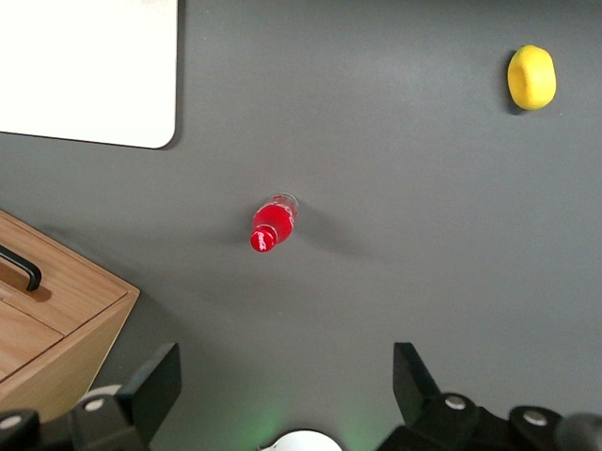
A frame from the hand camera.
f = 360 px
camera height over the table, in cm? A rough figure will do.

58

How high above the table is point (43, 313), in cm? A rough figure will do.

16

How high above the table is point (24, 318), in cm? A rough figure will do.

18

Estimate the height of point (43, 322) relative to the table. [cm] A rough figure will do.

17

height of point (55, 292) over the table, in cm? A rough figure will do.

11

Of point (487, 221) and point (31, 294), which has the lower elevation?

point (487, 221)

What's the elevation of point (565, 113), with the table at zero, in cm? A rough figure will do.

0

